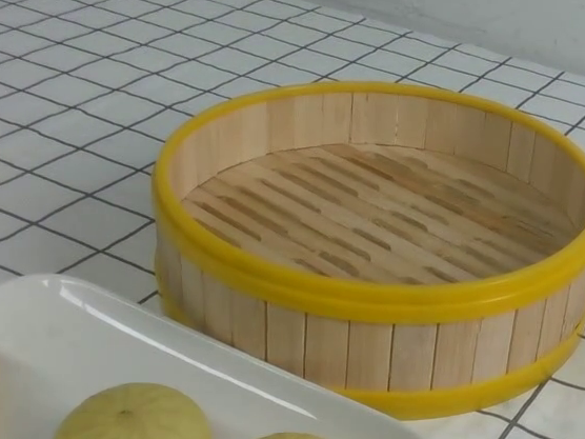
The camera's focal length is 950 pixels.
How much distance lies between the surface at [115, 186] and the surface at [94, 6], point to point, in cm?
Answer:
Roughly 35.4 cm.
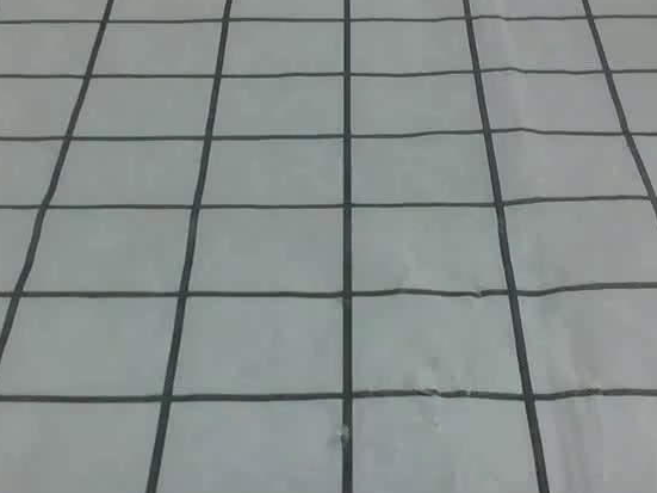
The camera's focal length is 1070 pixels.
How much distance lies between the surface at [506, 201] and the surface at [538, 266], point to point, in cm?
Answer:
Roughly 3.1 cm.
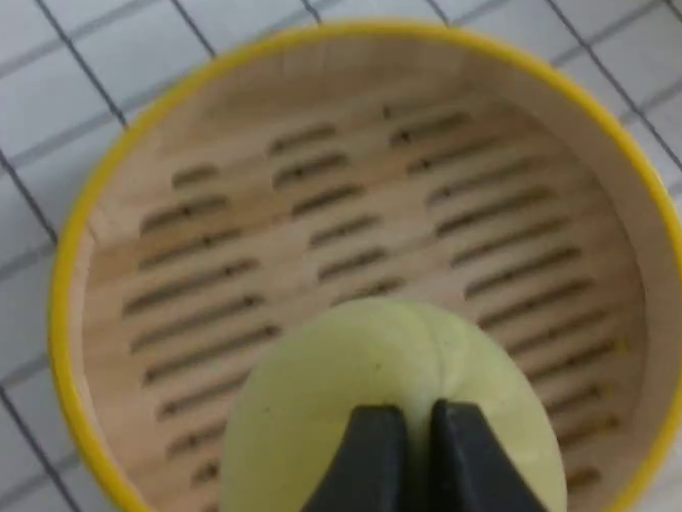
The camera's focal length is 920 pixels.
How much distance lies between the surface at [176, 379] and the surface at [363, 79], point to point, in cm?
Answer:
Roughly 12.8 cm.
